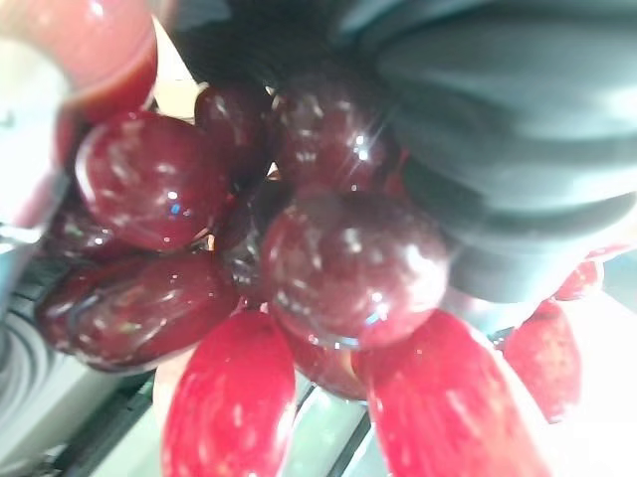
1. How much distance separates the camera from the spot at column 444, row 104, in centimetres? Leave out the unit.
4.2
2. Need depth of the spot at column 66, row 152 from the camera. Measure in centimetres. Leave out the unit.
6.7
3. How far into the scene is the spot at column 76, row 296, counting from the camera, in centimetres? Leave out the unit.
6.7
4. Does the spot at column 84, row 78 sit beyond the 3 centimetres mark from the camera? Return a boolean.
True
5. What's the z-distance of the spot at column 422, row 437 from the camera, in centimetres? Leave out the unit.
5.3
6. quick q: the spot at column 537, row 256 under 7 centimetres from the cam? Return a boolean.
True
